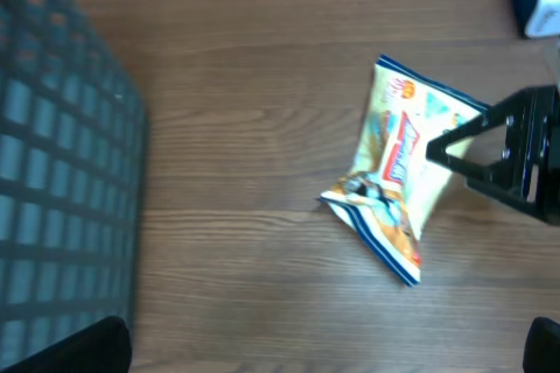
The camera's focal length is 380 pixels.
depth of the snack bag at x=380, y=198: 35.7 centimeters.
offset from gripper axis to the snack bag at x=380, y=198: Right 5.6 centimeters; down 8.0 centimeters.
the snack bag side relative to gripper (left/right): Right.
